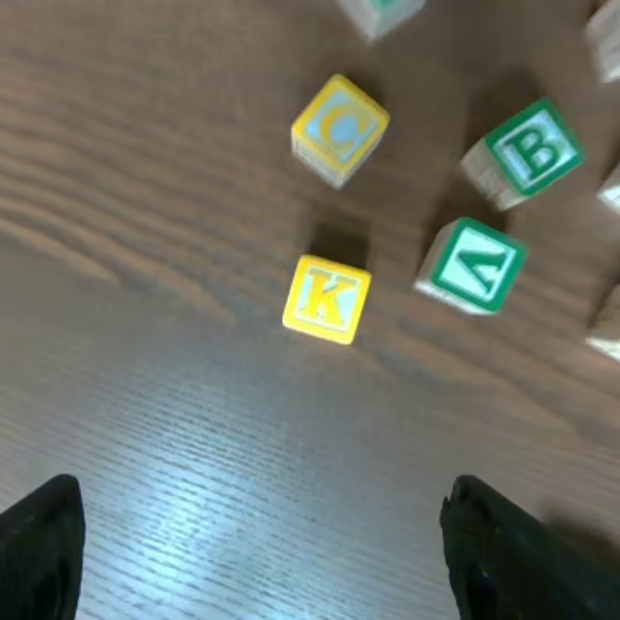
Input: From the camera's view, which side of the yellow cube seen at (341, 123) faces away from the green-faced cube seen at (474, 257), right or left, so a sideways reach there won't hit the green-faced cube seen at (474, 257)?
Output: left
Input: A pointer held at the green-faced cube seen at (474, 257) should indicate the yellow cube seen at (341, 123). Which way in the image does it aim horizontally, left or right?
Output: left
